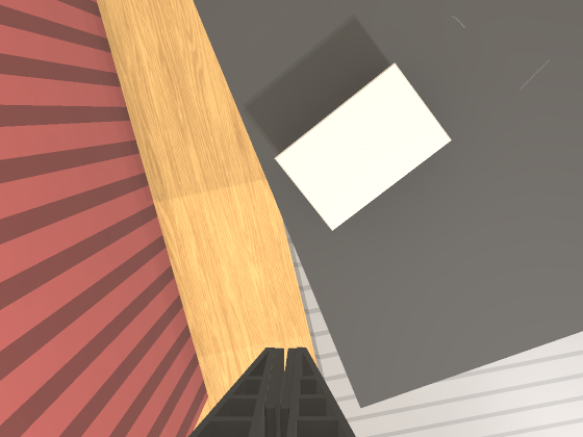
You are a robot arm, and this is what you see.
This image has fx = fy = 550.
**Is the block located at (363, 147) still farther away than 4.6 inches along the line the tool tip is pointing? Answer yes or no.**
No

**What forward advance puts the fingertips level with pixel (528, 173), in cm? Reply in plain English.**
Depth-wise, along the approach, pixel (528, 173) lies in front of the fingers by 6.8 centimetres.

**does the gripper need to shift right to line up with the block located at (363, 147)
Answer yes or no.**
Yes

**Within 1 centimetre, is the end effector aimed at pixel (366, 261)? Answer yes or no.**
No

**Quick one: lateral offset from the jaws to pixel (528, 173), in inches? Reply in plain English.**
Taken left-right from the claw, pixel (528, 173) is located 3.6 inches to the right.

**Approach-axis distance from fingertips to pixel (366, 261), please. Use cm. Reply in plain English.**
For the fingertips to be even with pixel (366, 261), the arm must advance 7.0 centimetres.

